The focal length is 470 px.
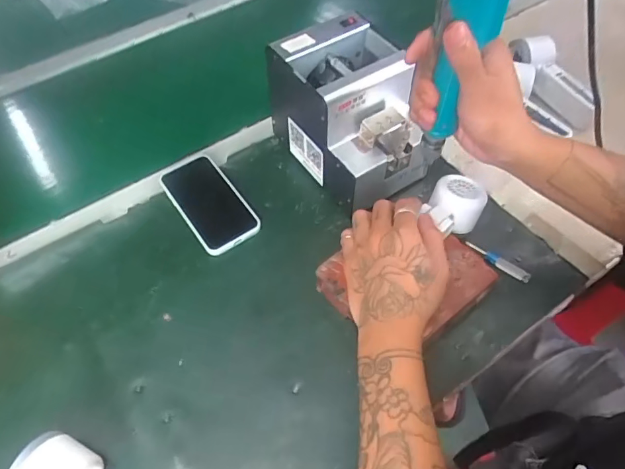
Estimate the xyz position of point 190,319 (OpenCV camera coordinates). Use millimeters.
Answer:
(-135, 93, 511)

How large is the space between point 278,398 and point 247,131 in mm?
375

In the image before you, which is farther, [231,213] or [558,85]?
[558,85]

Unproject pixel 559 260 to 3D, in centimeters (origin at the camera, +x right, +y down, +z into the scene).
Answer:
(28.6, 3.1, 54.2)

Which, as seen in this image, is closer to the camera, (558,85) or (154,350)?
(154,350)

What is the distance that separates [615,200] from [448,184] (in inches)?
6.31

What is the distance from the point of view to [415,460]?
34.5 cm

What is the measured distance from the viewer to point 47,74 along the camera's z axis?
2.697 feet

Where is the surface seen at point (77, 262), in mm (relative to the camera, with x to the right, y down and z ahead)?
(-274, 33, 539)

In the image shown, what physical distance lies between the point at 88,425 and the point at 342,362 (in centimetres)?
25.6

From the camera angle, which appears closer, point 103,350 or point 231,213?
point 103,350

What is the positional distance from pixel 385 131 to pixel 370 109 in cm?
3.4

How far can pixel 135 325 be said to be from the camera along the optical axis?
0.506m

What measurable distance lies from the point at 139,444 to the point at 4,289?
0.792 feet

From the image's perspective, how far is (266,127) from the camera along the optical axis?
66.8cm

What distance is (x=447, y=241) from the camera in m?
0.516

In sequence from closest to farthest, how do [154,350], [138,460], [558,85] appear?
1. [138,460]
2. [154,350]
3. [558,85]

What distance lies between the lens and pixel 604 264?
53.8 centimetres

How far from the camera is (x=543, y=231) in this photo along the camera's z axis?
0.561m

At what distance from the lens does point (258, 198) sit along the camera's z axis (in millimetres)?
604

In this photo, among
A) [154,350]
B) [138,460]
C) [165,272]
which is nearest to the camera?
[138,460]

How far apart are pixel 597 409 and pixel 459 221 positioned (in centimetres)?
30.9

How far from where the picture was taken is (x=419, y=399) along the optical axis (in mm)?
375
